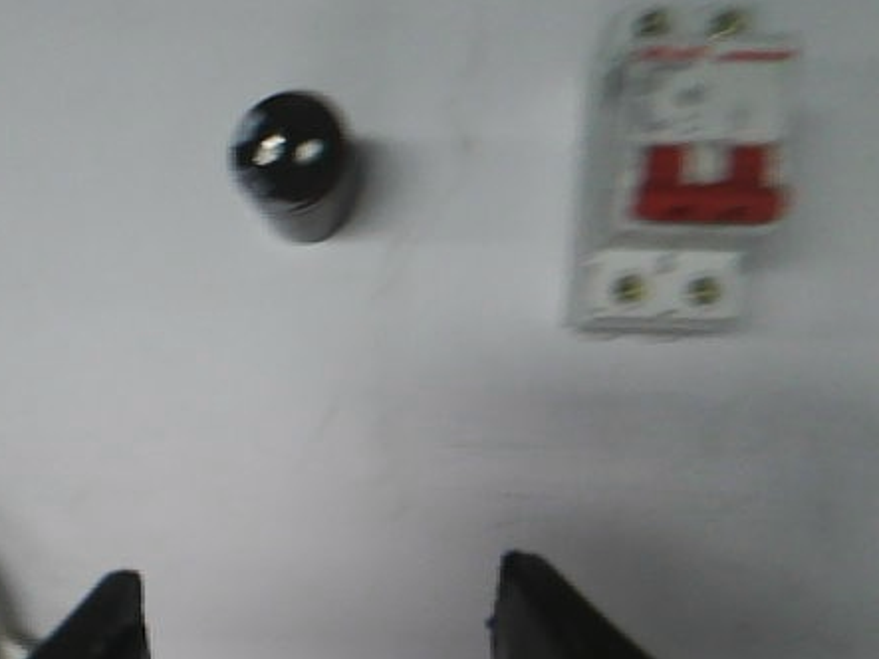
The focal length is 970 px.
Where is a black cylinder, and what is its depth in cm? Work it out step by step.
Location: (294, 161)
Opposite edges: (254, 203), (343, 127)
Span in the image = √((343 - 254)² + (203 - 127)²) = 117 px
Actual span ≈ 2.9 cm
Distance = focal length · actual span / span in the image = 970 · 2.9 / 117 = 24.0 cm
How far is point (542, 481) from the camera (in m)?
0.28
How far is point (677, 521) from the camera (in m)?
0.28
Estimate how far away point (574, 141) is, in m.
0.28
